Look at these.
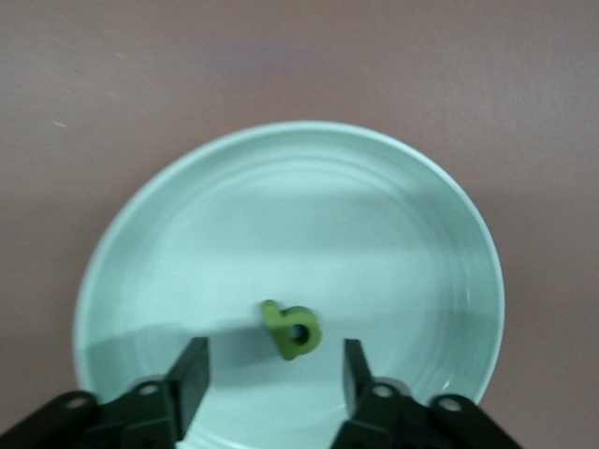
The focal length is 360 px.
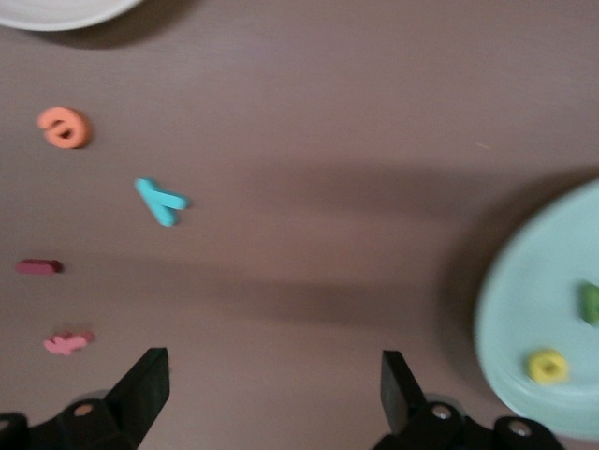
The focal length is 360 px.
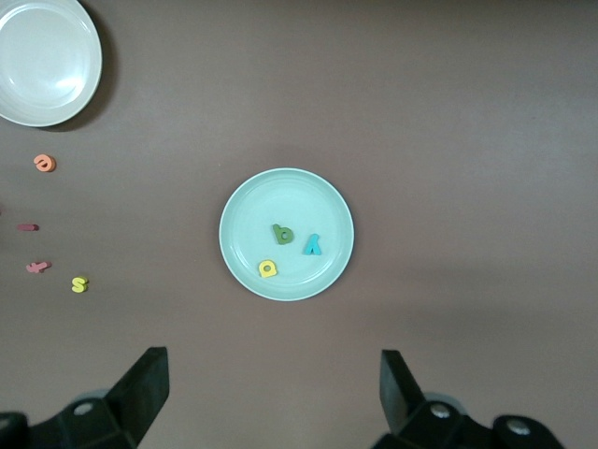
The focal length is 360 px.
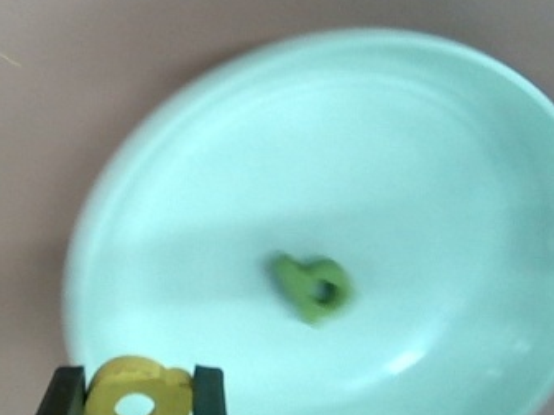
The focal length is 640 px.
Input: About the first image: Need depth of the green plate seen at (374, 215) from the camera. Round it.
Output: Roughly 18 cm
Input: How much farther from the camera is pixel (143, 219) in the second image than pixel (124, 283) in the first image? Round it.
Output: 9 cm
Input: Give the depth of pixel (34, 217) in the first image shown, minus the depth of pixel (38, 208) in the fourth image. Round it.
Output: -6 cm
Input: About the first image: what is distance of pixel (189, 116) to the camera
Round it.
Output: Roughly 17 cm
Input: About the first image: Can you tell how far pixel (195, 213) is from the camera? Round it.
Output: Roughly 17 cm
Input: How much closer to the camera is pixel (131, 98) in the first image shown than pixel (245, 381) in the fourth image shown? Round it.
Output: 11 cm
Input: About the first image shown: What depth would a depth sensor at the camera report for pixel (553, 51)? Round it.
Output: Roughly 19 cm
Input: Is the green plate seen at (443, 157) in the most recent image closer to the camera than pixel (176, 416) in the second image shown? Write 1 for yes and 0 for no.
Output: 1
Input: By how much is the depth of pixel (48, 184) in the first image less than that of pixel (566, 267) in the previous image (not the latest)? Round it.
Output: 39 cm
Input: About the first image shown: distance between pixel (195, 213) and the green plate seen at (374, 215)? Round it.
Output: Roughly 9 cm
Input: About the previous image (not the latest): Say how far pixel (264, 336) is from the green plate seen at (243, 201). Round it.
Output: Roughly 22 cm
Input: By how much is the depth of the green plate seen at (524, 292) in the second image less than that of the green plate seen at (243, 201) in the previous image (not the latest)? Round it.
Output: 29 cm
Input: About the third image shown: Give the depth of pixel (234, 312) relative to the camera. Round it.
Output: Roughly 58 cm
